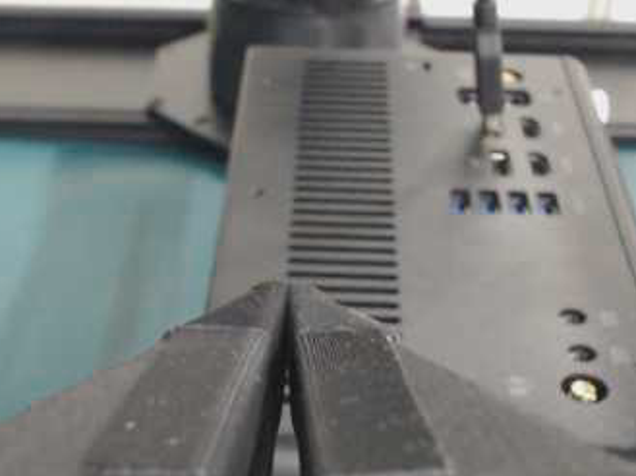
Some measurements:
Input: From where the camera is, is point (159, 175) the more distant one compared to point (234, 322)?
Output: yep
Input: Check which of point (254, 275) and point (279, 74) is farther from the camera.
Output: point (279, 74)
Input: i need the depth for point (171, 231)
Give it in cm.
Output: 69.8 cm
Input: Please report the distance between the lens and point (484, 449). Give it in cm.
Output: 10.1 cm
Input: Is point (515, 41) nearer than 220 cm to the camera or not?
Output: yep
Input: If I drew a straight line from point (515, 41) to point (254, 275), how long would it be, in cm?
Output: 64.1 cm
